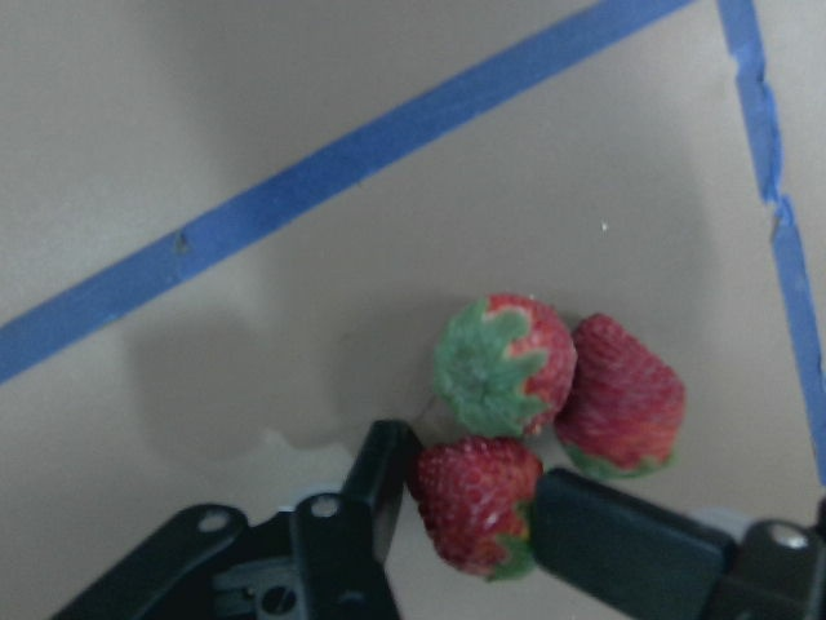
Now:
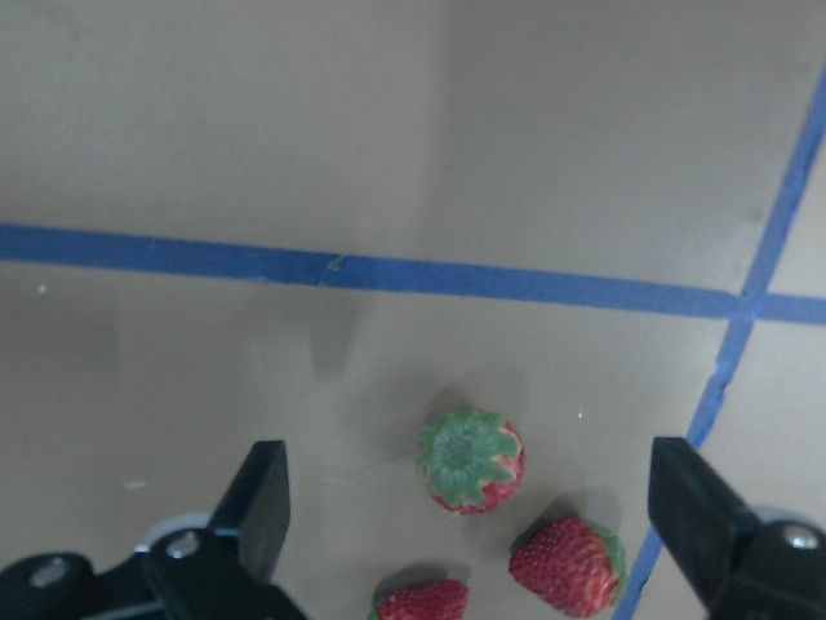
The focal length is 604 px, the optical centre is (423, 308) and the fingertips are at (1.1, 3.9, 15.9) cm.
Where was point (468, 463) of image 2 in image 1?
[488, 384]
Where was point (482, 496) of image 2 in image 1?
[534, 400]
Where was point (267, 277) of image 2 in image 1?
[117, 310]
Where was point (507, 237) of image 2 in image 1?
[356, 74]
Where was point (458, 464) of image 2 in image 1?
[481, 392]
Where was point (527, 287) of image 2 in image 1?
[428, 120]
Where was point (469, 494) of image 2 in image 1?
[519, 410]
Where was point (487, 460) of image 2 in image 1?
[501, 363]
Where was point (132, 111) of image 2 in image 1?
out of view
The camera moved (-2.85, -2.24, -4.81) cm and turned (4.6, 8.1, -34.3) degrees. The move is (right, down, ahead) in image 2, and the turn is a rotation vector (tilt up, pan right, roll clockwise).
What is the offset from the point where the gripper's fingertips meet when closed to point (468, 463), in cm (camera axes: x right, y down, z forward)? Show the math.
In image 1: (488, 384)
Lens distortion: small
With the camera's turn undone = (488, 384) rotated by (-4.6, -8.1, 34.3) degrees = (338, 430)
Parallax in x = 338 - 468 = -130 px
Pixels from centre = 338 - 423 = -85 px
Depth = (focal length * move right - pixels from centre * move ahead) / parallax = (604 * (-2.85) - (-85) * (-4.81)) / (-130) = (-1721.4 - 408.85) / (-130) = -2130.25 / (-130) = 16.4 cm
Right of the camera = (x - centre x) * depth / focal length = (468 - 423) * 16.4 / 604 = 1.2 cm
Down from the camera = (y - centre y) * depth / focal length = (463 - 308) * 16.4 / 604 = 4.2 cm
Offset = (right, down, depth) - fingertips = (1.2, 4.2, 16.4) - (1.1, 3.9, 15.9) = (0.1, 0.3, 0.5) cm
Would closing now pinch that exact spot? yes
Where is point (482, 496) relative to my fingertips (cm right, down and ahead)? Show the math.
In image 1: (534, 400)
Lens distortion: small
With the camera's turn undone = (534, 400) rotated by (-4.6, -8.1, 34.3) degrees = (368, 469)
Parallax in x = 368 - 482 = -114 px
Pixels from centre = 368 - 423 = -55 px
Depth = (focal length * move right - pixels from centre * move ahead) / parallax = (604 * (-2.85) - (-55) * (-4.81)) / (-114) = (-1721.4 - 264.55) / (-114) = -1985.95 / (-114) = 17.4 cm
Right of the camera = (x - centre x) * depth / focal length = (482 - 423) * 17.4 / 604 = 1.7 cm
Down from the camera = (y - centre y) * depth / focal length = (496 - 308) * 17.4 / 604 = 5.4 cm
Offset = (right, down, depth) - fingertips = (1.7, 5.4, 17.4) - (1.1, 3.9, 15.9) = (0.6, 1.5, 1.5) cm
Would closing now pinch that exact spot? no
